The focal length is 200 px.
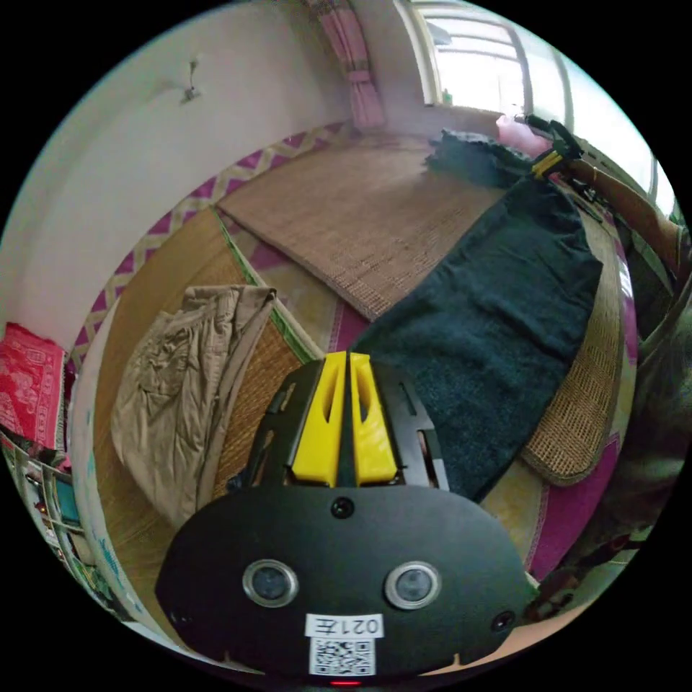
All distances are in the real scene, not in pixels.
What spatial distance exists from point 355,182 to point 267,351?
671mm

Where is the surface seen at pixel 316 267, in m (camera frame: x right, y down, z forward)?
(-0.065, -0.163, 0.364)

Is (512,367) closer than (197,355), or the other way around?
(512,367)

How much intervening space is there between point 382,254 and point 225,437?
0.396 m

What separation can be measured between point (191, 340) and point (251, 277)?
0.594 ft

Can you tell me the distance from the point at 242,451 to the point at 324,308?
249 millimetres

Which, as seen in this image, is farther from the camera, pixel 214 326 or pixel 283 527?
pixel 214 326

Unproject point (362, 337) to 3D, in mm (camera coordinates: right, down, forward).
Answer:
(16, -21, 280)

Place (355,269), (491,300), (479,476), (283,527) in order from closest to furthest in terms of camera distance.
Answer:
(283,527) < (479,476) < (491,300) < (355,269)

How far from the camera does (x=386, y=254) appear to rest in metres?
0.347

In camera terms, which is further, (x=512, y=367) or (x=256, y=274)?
(x=256, y=274)

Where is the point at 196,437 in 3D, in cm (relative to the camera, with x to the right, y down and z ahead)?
(-21.4, 11.7, 21.9)

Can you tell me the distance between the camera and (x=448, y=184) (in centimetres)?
45.9

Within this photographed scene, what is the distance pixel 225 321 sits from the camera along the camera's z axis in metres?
0.302

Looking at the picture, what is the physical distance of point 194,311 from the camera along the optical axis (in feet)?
1.154

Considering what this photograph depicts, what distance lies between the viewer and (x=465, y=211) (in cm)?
37.9

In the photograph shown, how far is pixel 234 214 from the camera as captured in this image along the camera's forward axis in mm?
693

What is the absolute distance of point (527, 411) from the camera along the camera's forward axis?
0.179 meters

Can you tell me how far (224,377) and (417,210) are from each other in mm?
535

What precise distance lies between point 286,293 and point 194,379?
223 mm

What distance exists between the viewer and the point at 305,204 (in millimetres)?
541

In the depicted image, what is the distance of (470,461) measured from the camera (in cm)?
17.1

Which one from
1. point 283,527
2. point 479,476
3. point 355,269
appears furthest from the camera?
point 355,269
